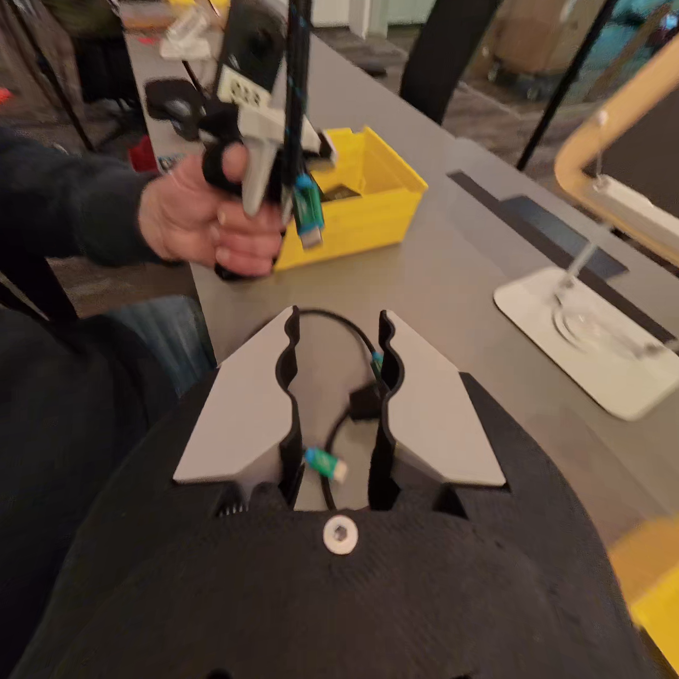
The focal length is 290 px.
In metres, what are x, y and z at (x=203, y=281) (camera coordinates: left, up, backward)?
(0.205, 0.088, -0.433)

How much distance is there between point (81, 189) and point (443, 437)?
14.05 inches

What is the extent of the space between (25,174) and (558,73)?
4.442 meters

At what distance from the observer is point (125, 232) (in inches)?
10.47

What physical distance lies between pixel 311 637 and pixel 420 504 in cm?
2.8

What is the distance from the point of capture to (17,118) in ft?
6.993

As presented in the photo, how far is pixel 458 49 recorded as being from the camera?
938 millimetres

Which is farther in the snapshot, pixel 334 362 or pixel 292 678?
pixel 334 362

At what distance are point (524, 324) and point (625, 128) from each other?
236mm

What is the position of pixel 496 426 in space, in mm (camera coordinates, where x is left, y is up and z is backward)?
(-41, -23, -75)

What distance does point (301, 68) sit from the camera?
0.119 metres

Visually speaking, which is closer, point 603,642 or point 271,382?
point 603,642

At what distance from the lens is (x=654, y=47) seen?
151.01 inches

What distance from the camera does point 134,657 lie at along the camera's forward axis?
3.7 centimetres

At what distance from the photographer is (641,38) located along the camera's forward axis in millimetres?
2660

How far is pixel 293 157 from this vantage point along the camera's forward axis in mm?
154

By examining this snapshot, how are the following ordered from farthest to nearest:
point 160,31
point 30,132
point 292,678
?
point 30,132, point 160,31, point 292,678

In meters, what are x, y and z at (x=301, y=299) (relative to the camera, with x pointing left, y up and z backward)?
(0.056, 0.060, -0.424)

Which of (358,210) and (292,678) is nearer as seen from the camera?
(292,678)

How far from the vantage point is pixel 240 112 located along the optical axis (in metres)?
0.167

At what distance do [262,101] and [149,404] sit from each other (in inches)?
12.25

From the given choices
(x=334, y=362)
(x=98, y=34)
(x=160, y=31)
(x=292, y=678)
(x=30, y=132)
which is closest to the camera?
(x=292, y=678)

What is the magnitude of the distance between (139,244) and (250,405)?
0.277 m
